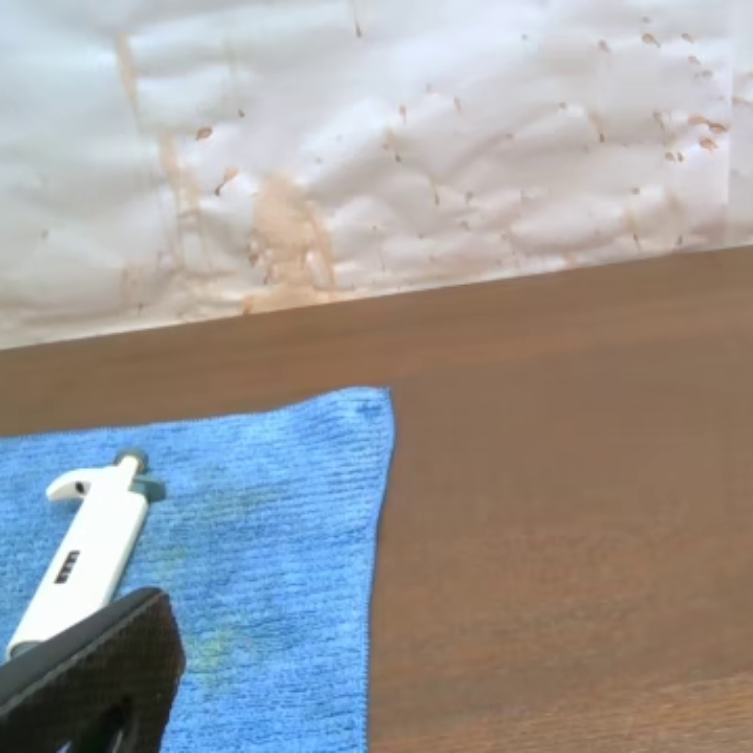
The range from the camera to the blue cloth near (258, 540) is 14.1 inches.
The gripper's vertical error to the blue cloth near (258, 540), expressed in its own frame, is 6.4 inches down.
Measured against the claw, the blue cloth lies left.
